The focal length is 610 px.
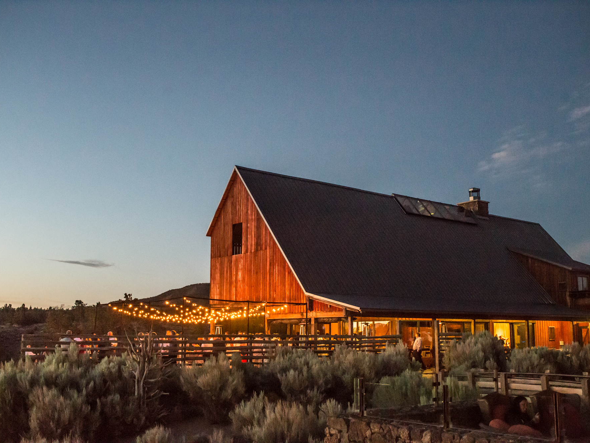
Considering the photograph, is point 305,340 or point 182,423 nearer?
point 182,423

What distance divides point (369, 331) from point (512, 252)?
13843mm

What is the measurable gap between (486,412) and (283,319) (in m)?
15.2

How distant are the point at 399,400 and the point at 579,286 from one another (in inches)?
938

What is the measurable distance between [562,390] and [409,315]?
36.1ft

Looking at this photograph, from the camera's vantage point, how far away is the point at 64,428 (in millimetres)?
12374

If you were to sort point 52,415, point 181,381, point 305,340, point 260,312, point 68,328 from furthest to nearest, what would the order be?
1. point 68,328
2. point 260,312
3. point 305,340
4. point 181,381
5. point 52,415

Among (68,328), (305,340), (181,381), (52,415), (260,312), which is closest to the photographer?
(52,415)

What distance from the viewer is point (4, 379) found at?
44.3ft

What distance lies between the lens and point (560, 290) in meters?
32.5

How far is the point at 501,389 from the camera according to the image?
39.4ft

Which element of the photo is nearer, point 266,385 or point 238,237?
point 266,385

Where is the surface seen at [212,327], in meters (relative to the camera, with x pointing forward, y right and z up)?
(28.08, -3.83, -4.91)

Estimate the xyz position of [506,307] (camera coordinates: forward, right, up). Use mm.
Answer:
(27472, 9540, -3904)

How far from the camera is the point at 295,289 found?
23.5 meters

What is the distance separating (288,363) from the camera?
16467 mm

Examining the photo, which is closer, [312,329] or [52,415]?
[52,415]

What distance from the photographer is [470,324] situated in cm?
2724

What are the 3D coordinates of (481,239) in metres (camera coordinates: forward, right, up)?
(34.32, 10.54, -1.00)

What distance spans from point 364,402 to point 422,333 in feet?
49.1

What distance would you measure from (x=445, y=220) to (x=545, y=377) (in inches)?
914

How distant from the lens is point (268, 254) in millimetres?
25243

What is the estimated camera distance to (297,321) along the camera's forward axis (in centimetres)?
2367
